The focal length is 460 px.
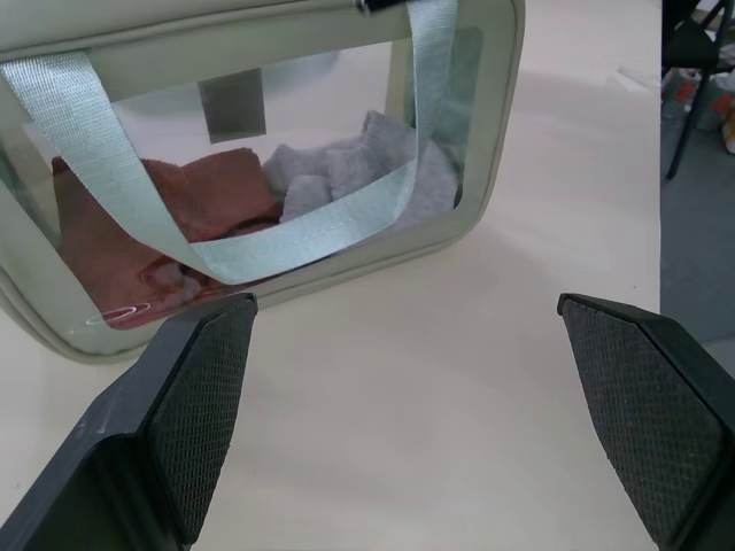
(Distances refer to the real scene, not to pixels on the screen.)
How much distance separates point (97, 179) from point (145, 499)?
0.116 m

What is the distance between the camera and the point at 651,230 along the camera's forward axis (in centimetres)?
31.1

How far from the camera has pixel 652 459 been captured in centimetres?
6.9

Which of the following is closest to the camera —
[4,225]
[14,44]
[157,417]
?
[157,417]

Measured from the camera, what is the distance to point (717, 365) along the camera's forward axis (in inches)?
2.58

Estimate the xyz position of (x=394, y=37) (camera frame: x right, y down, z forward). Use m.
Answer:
(0.010, -0.095, 0.177)

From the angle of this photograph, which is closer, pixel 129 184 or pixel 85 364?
pixel 129 184

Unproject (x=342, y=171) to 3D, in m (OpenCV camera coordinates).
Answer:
(-0.012, -0.052, 0.222)

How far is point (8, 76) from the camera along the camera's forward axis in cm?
12.2

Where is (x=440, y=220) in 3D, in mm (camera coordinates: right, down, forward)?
(43, -34, 271)

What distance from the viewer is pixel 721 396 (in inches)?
2.38

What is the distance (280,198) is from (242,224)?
2.6 centimetres

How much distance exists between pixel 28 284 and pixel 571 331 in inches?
7.51

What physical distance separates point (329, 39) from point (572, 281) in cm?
19.9

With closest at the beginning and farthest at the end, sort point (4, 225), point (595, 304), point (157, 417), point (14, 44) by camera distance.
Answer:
point (157, 417) → point (595, 304) → point (14, 44) → point (4, 225)

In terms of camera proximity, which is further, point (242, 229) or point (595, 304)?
point (242, 229)

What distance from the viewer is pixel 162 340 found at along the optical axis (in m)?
0.071

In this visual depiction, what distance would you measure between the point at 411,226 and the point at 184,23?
157 millimetres

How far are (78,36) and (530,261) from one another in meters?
0.251

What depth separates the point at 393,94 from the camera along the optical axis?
23.0 cm

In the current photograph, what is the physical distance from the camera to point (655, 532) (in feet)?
0.224

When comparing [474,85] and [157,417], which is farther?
[474,85]

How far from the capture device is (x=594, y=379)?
3.46 inches
